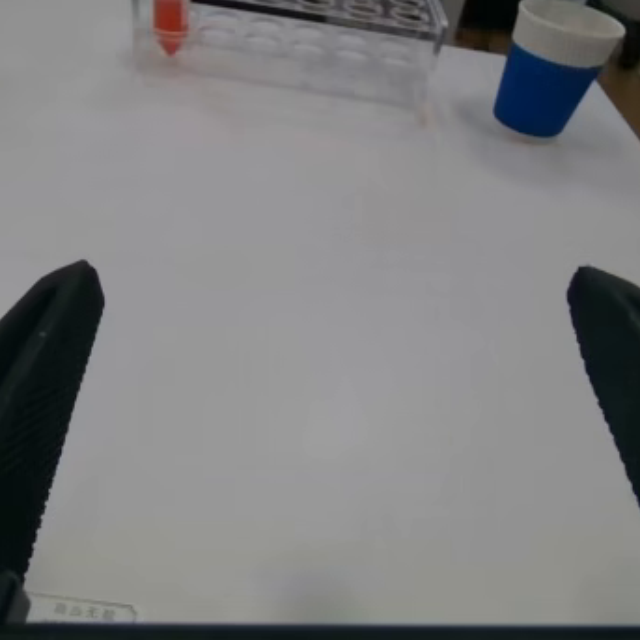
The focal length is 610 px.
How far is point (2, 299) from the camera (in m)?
0.30
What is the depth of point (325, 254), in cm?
35.8
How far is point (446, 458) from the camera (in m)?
0.27
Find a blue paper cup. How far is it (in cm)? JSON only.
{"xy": [566, 36], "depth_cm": 43.1}
